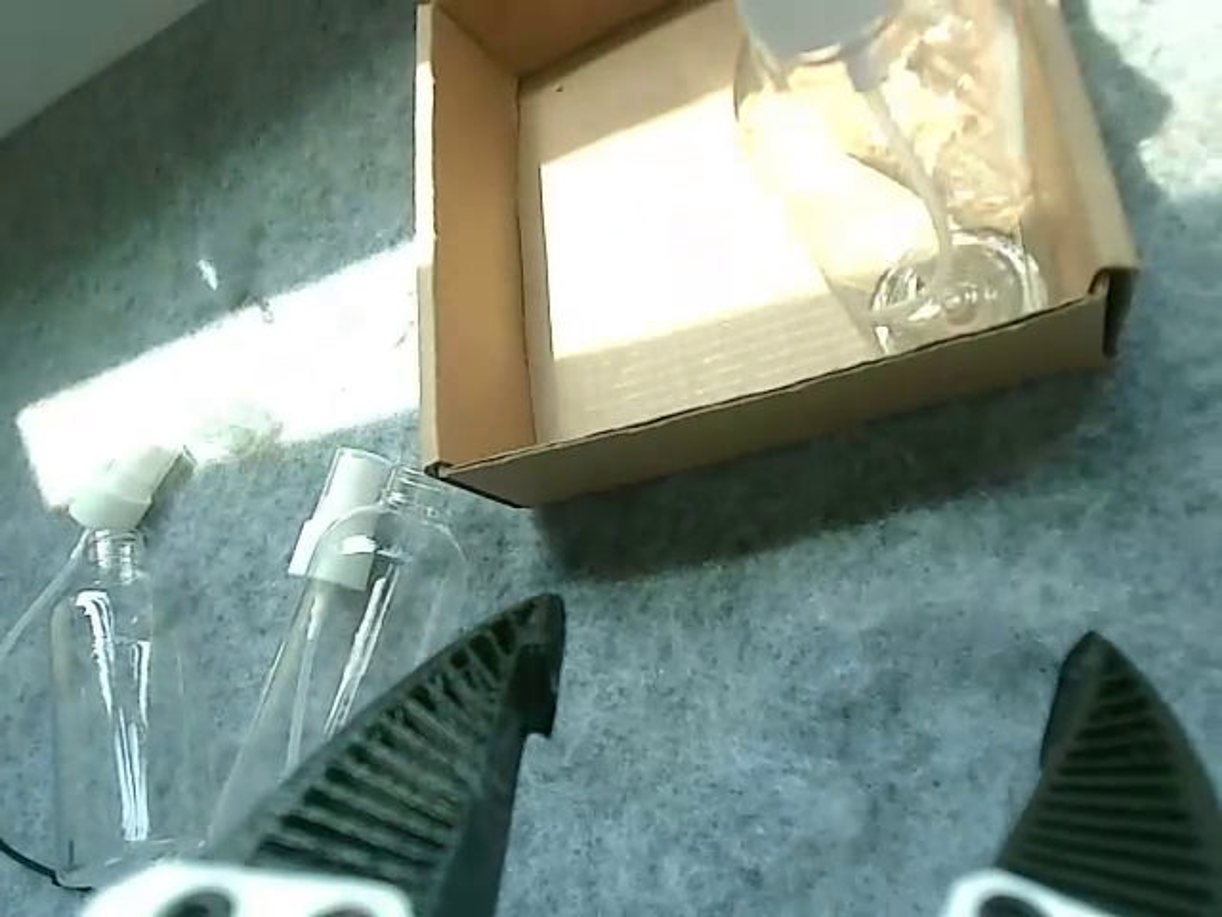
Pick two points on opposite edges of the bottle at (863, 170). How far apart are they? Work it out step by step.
True size ~ 6.4 cm
Edges: (762, 182), (1024, 153)
Apparent size = sqrt((1024 - 762)**2 + (182 - 153)**2) = 264 px
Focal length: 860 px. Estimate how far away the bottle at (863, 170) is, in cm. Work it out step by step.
Distance = focal length * true size / apparent size = 860 * 6.4 / 264 = 20.8 cm
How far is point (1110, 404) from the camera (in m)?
0.176
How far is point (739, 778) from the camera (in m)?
0.194
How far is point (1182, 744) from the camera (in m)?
0.096
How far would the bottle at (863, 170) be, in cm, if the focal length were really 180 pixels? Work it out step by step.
Distance = focal length * true size / apparent size = 180 * 6.4 / 264 = 4.4 cm
